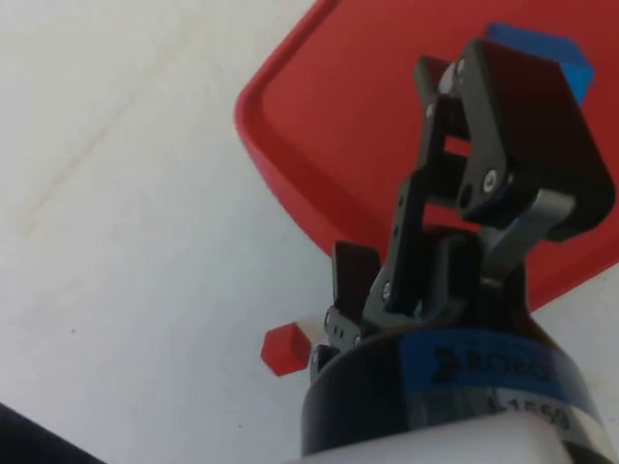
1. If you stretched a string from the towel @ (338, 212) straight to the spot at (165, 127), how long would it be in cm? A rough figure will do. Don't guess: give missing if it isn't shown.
missing
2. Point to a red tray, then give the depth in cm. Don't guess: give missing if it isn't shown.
(368, 135), 38 cm
